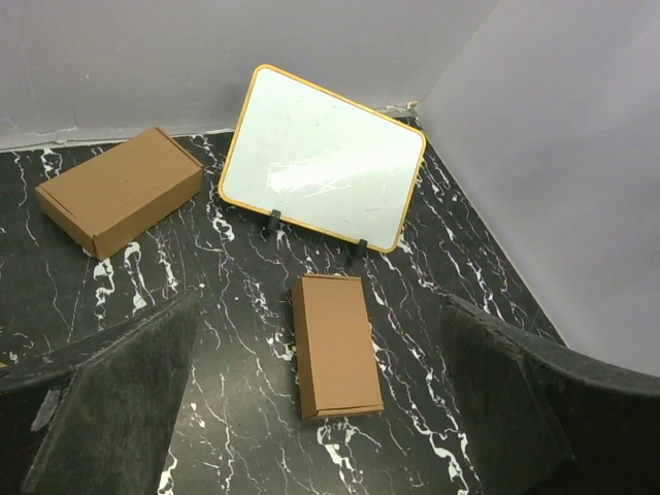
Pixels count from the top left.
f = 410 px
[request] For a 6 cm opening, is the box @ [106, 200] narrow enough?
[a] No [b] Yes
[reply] a
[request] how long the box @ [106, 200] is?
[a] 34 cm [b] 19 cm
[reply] b
